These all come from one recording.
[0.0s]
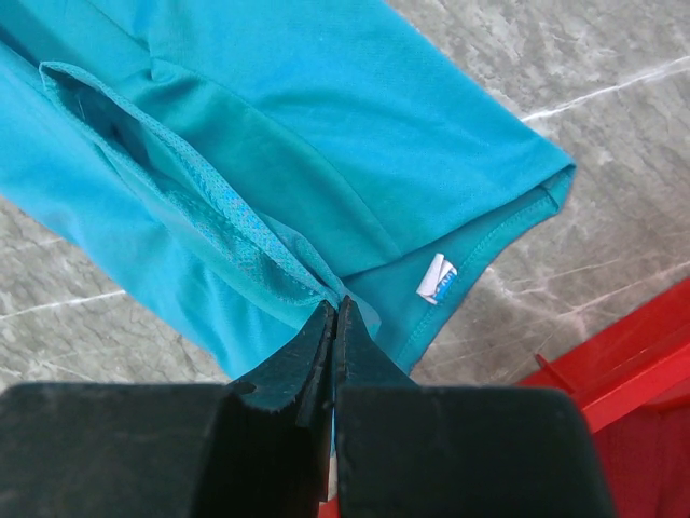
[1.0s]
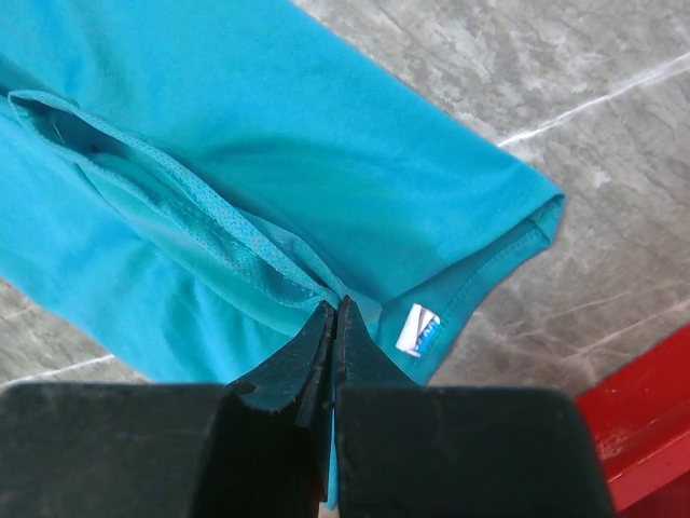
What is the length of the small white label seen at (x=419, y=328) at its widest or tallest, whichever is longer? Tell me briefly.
around 2.6 cm
